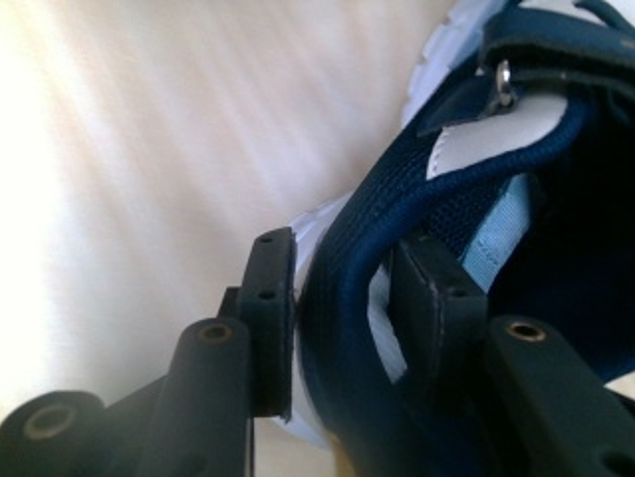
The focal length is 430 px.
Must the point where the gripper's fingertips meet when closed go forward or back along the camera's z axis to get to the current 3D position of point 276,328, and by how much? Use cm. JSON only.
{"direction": "back", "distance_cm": 3.7}

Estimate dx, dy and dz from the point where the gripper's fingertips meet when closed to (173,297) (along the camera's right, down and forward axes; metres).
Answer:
(-0.062, 0.016, 0.054)

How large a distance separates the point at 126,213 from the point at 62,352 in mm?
59

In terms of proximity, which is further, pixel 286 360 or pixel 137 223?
pixel 137 223

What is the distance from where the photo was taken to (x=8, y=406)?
16.1 cm

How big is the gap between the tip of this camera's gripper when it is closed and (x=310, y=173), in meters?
0.067

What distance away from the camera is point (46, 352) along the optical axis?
0.530 feet

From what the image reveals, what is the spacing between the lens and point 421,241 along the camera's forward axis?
92 millimetres

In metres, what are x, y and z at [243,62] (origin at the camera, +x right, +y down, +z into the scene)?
(-0.029, -0.068, 0.166)

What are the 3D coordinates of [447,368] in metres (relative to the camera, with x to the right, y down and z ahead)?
(0.022, 0.022, 0.075)

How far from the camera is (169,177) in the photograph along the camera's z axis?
6.50 inches

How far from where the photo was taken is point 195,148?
0.543ft

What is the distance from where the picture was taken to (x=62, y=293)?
0.530 feet

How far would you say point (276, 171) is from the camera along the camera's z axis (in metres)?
0.169

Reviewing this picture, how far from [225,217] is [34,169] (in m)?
0.074

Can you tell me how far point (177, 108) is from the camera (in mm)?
165

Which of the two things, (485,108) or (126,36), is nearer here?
(485,108)

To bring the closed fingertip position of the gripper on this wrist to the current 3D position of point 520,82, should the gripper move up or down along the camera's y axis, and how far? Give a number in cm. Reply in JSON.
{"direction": "up", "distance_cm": 3.9}

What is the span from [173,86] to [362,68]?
0.074 metres

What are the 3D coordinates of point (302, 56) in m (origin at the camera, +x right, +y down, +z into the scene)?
(-0.006, -0.071, 0.168)

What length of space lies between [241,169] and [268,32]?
0.054 meters

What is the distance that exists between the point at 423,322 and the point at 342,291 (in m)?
0.017

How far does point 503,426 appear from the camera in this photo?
2.37 inches

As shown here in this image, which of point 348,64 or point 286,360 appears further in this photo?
point 348,64

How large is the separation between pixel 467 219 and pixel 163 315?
0.120m
